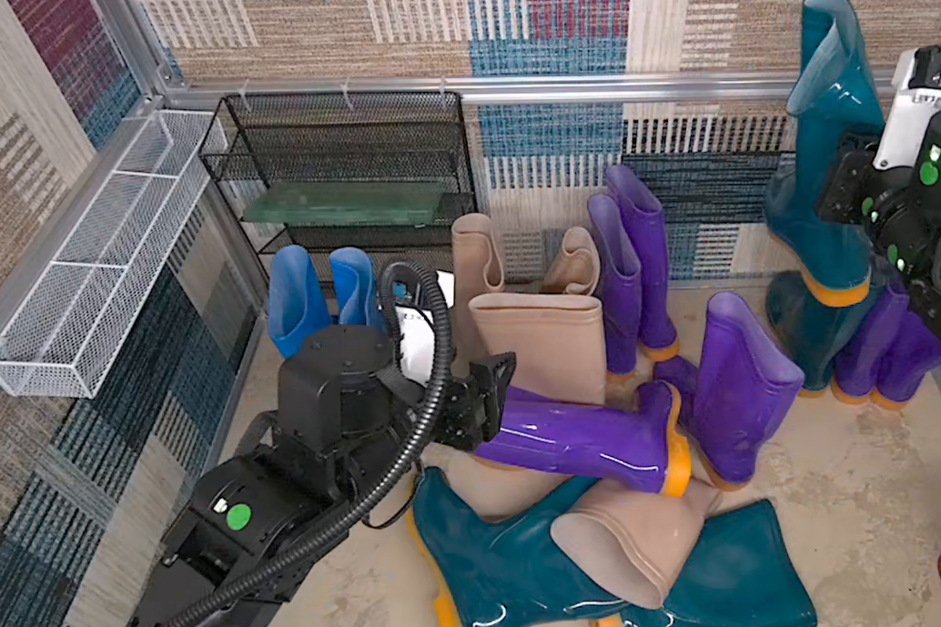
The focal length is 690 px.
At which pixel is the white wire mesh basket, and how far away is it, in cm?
(66, 330), 72.3 cm
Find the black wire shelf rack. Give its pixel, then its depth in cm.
(387, 176), 109.5 cm
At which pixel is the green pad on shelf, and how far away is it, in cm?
(294, 202), 100.0 cm
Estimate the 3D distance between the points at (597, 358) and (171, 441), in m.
0.63
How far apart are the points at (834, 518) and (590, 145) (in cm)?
65.0
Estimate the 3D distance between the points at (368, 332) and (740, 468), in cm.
63.5
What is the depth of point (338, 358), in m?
0.43
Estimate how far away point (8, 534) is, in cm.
70.0
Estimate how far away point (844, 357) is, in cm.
97.3
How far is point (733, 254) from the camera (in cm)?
123.4
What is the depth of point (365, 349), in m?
0.44
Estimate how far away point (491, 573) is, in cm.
82.9
